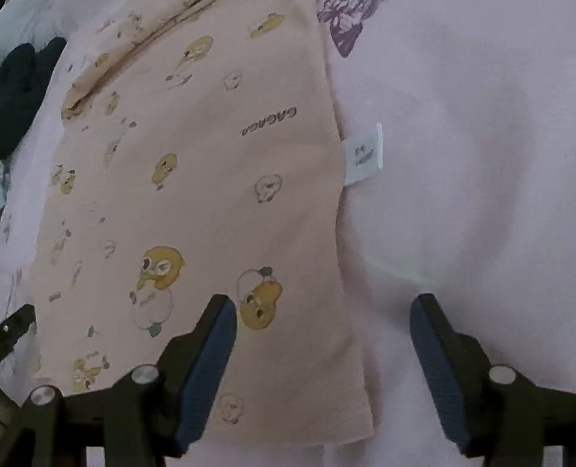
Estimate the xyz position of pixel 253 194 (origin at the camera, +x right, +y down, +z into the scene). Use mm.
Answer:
(-15, -17, 159)

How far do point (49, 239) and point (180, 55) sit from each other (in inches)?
8.45

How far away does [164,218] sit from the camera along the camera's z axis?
0.195 metres

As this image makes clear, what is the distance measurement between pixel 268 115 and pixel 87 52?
456 millimetres

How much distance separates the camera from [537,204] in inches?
3.57

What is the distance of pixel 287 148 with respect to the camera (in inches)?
6.13

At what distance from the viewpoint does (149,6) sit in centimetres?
34.5

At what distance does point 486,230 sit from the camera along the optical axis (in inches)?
3.91

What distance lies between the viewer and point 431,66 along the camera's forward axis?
0.416 ft

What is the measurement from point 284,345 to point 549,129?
117mm

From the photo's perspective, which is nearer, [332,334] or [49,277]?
[332,334]

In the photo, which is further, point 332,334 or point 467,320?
point 332,334

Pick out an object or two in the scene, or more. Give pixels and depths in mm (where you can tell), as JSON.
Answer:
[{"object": "white label", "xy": [365, 155], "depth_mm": 133}, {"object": "dark clothes", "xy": [9, 100]}, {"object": "bed sheet", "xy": [507, 118], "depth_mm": 103}]

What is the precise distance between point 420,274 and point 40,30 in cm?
104.8

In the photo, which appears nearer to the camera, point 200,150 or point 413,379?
point 413,379

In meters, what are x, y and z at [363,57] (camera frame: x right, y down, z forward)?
(0.032, -0.077, 0.147)

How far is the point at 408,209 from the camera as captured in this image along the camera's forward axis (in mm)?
117

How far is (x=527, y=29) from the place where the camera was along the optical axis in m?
0.105
